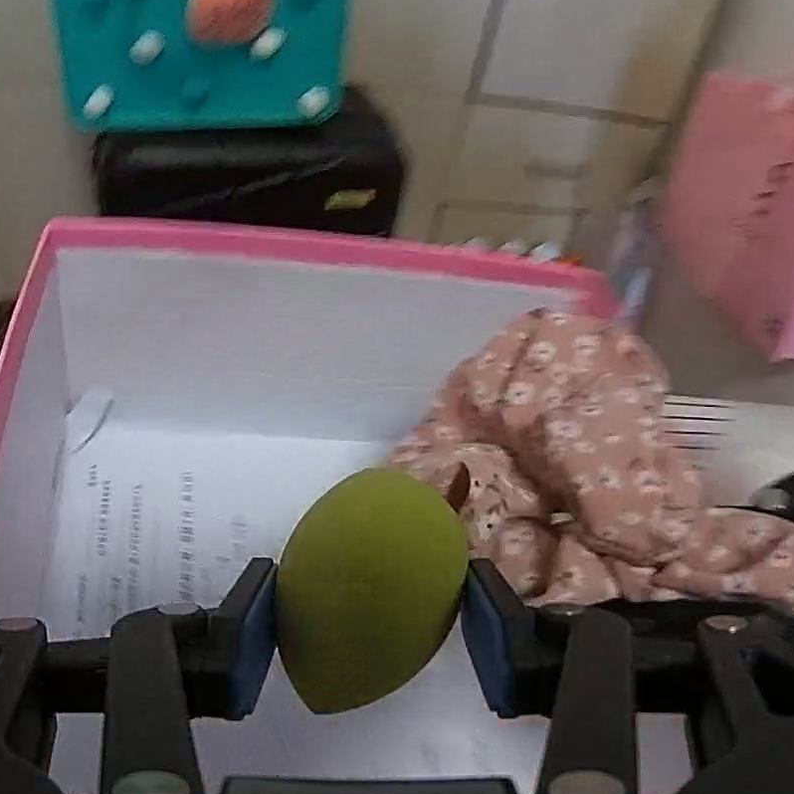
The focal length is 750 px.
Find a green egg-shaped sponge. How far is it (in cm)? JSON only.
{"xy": [373, 562], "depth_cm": 14.0}
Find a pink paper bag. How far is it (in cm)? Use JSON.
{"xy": [771, 180], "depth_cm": 76.6}
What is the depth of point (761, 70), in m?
0.856
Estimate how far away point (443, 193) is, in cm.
111.2
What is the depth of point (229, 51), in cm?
68.4
